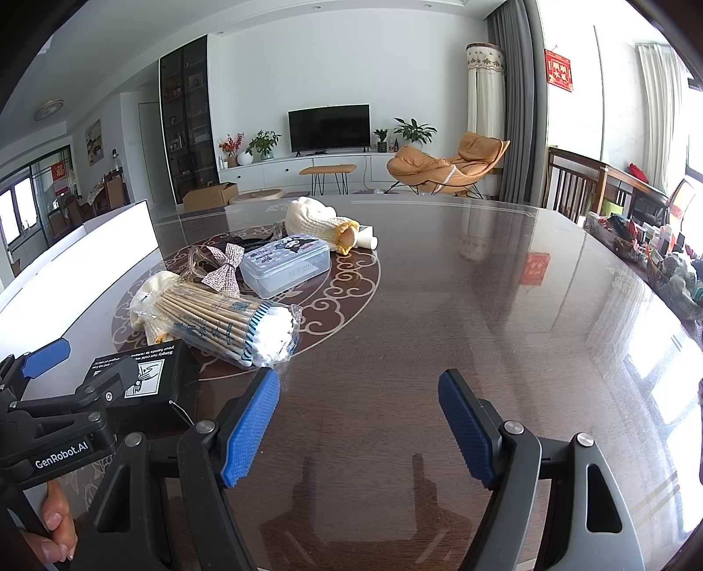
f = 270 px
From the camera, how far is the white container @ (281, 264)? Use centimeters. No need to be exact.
around 26 centimeters

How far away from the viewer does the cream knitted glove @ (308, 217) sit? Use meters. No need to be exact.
around 0.32 meters

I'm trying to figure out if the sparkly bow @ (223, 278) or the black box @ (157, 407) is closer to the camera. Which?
the black box

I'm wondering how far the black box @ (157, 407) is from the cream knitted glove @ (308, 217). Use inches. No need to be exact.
around 10 inches

